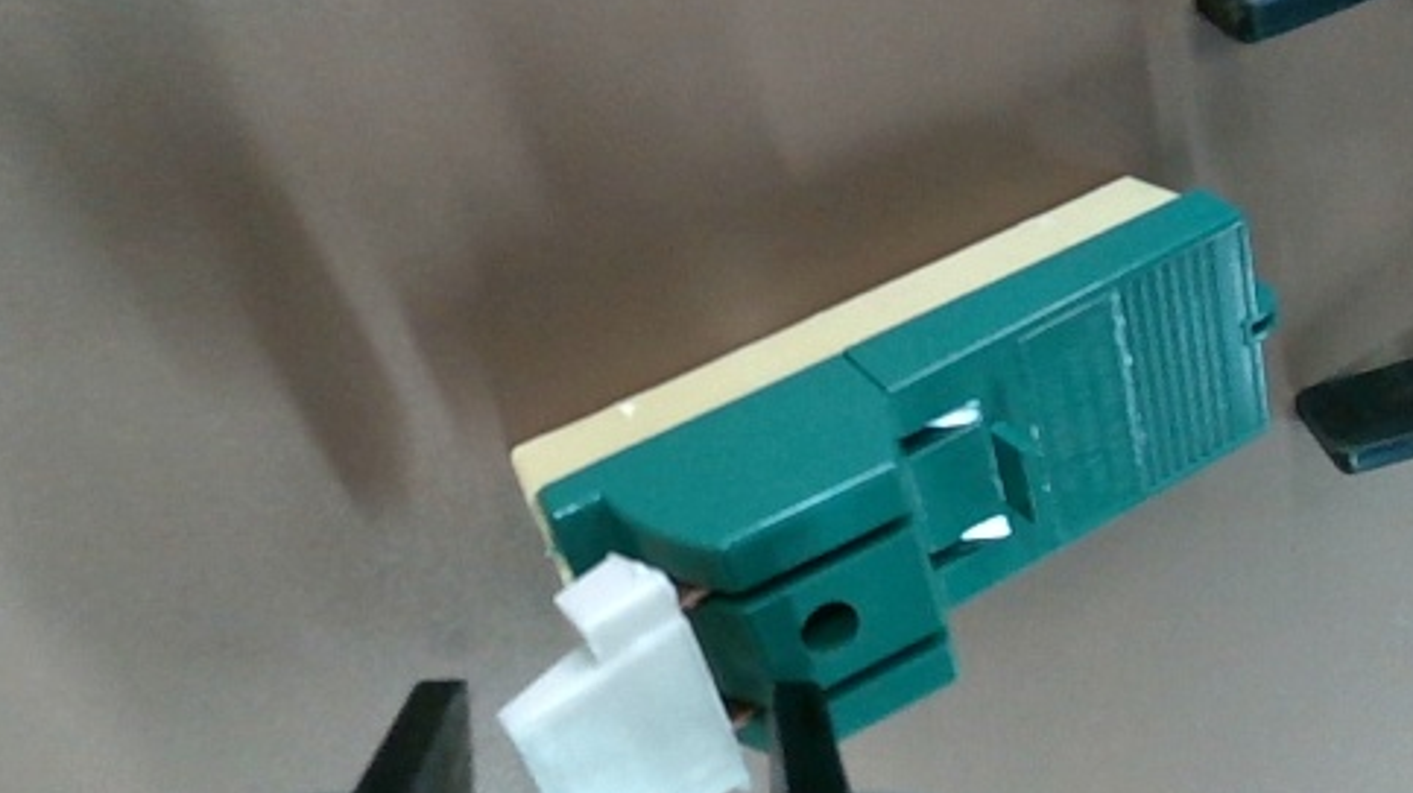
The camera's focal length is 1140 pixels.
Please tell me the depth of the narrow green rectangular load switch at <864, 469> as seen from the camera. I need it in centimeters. about 15.2 cm
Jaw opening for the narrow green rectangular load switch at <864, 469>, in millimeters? about 50 mm
